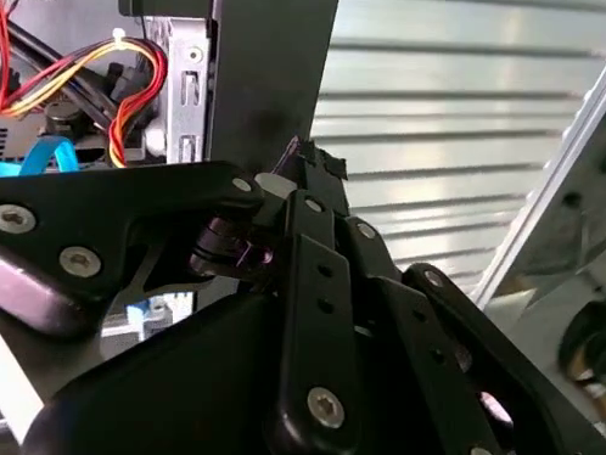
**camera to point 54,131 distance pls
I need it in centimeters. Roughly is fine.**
approx. 27 cm

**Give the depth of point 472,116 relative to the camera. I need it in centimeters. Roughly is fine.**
approx. 43 cm

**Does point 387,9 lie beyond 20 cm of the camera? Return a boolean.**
true

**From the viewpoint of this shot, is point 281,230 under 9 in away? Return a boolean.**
true

